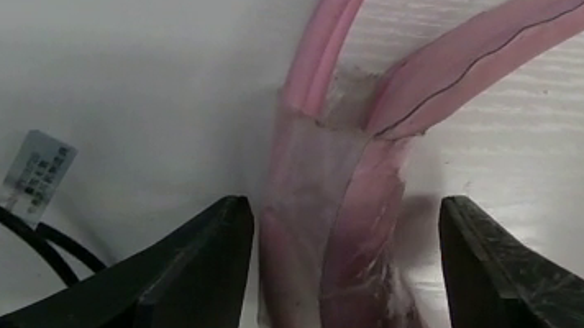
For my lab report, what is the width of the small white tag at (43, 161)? about 0.010 meters
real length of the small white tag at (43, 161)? about 0.020 meters
